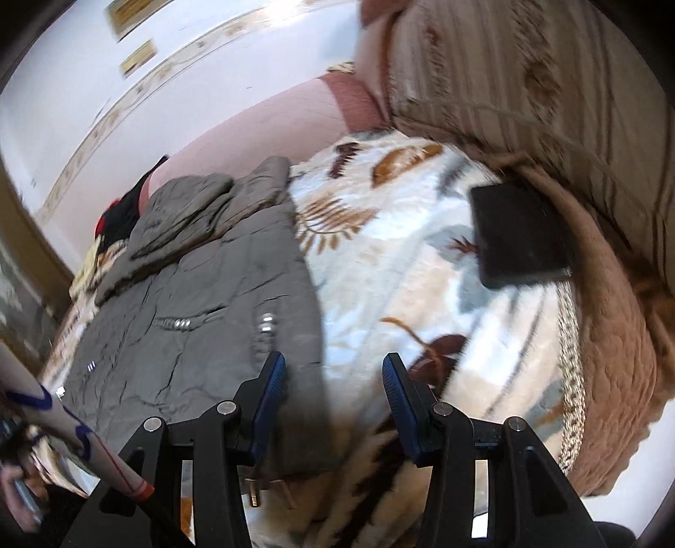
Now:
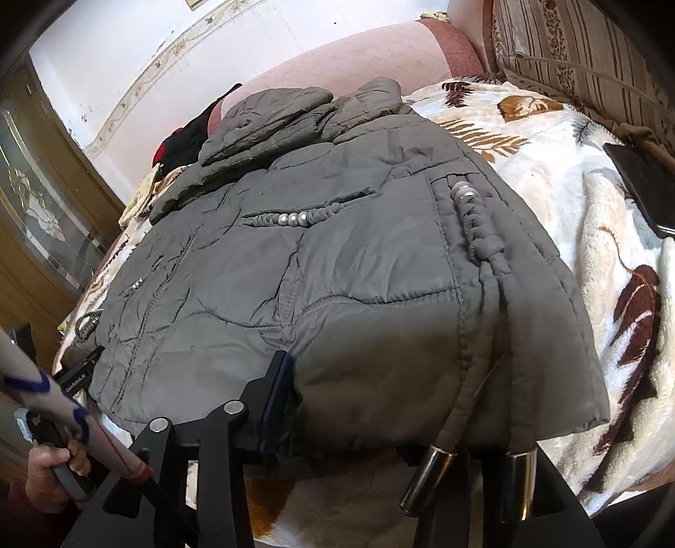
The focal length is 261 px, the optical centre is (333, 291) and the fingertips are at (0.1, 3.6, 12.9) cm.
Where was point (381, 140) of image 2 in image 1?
[243, 248]
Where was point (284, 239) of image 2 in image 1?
[177, 342]
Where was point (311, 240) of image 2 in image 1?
[189, 345]
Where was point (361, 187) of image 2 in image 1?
[219, 301]
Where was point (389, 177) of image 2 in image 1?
[237, 291]
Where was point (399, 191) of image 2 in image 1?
[237, 309]
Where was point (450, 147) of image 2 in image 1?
[280, 259]
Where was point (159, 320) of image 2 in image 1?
[110, 401]
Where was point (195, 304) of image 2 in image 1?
[129, 391]
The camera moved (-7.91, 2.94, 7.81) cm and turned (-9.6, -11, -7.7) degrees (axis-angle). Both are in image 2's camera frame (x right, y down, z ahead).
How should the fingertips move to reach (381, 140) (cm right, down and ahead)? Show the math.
Same point in image 1: (243, 248)
Lens distortion: too large to triangulate
Estimated depth ≈ 19.8 cm
Right of the camera ≈ 4.2 cm
Down from the camera ≈ -13.2 cm
Offset = (right, down, depth) − fingertips = (4.2, -13.2, 19.8) − (0.1, 3.6, 12.9) = (4.1, -16.8, 6.9) cm
Is that point where the fingertips would close? no
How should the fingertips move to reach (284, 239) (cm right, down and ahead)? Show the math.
Same point in image 1: (177, 342)
Lens distortion: too large to triangulate
Estimated depth ≈ 16.6 cm
Right of the camera = (x − centre x) × depth ÷ focal length = (284 − 333) × 16.6 ÷ 261 = -3.1 cm
Down from the camera = (y − centre y) × depth ÷ focal length = (239 − 291) × 16.6 ÷ 261 = -3.3 cm
Offset = (right, down, depth) − fingertips = (-3.1, -3.3, 16.6) − (0.1, 3.6, 12.9) = (-3.2, -6.9, 3.7) cm
Is that point where the fingertips would close? no
